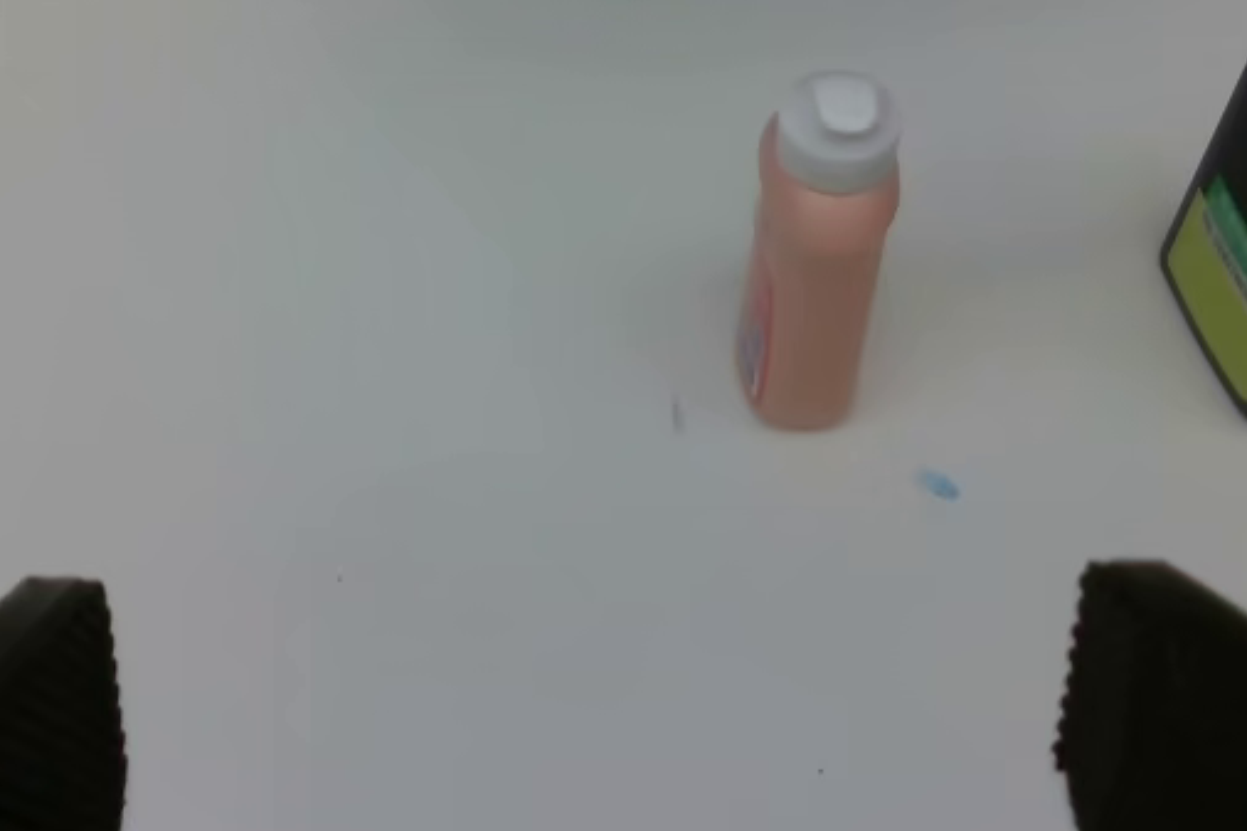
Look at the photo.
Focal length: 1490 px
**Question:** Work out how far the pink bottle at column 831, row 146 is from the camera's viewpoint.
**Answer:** 34.2 cm.

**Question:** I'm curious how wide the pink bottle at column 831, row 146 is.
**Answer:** Probably around 3.0 cm.

